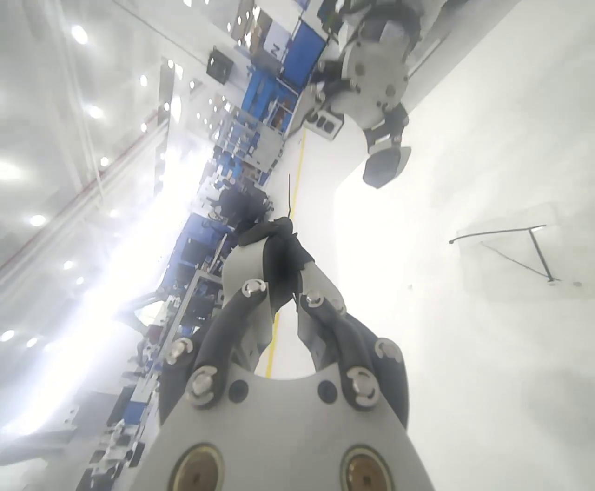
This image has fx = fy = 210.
1. Is the point at (x=170, y=157) or is the point at (x=345, y=136) the farther one from the camera?
point at (x=170, y=157)
2. Assess if the point at (x=233, y=85) is at a larger distance from the camera than the point at (x=197, y=136).
No
3. Checking: how far is the point at (x=62, y=189) from my camera right now, in feet? Digits only.
26.9
4. Estimate how far the point at (x=233, y=85) lies from the point at (x=62, y=189) in the physical scene. Use feet. Digits only.
26.1
5. Report the depth value at the point at (x=139, y=228). Use feet. Digits only.
31.2
